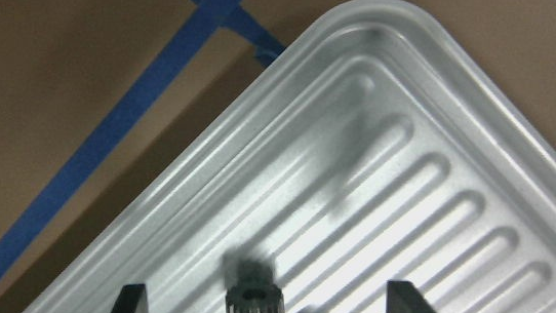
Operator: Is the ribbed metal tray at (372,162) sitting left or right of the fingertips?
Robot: Right.
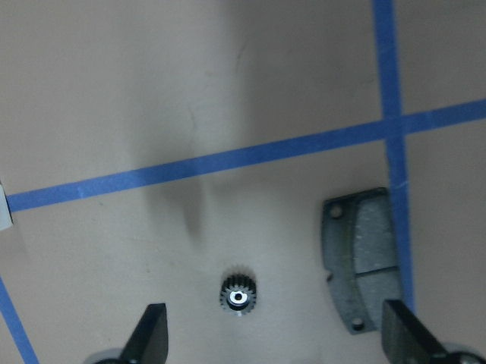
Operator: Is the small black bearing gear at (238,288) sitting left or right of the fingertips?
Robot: Left.
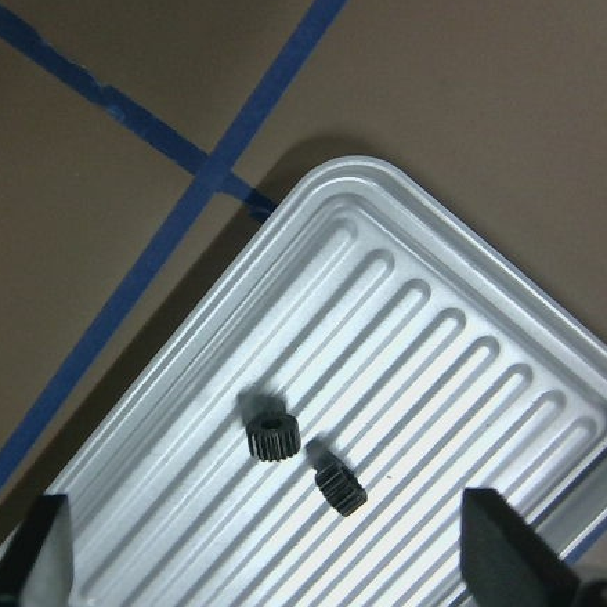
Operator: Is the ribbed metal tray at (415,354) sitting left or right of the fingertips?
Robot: Right.
